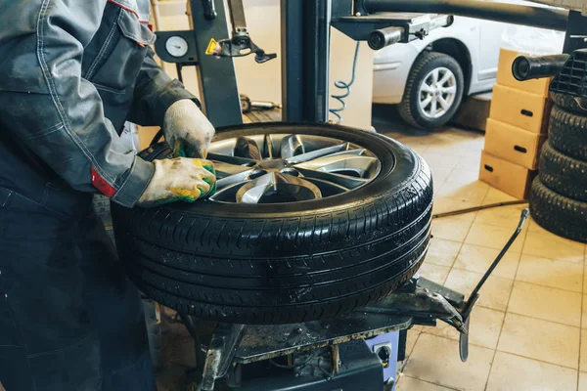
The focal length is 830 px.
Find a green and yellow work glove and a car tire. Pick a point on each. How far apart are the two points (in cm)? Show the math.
Green and yellow work glove: at (179, 182), depth ~ 187.1 cm
Car tire: at (285, 240), depth ~ 179.6 cm
Offset across the image ~ 27.0 cm
Depth offset = 187.1 - 179.6 = 7.5 cm
Total distance = sqrt(offset across the image**2 + depth offset**2) = sqrt(27.0**2 + 7.5**2) = 28.0 cm
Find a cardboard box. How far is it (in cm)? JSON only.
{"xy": [514, 144], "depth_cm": 356.6}
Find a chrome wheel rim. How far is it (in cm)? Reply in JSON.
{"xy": [288, 167], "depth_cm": 212.6}
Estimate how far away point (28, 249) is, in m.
1.955
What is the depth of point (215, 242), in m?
1.799
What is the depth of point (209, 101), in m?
2.520
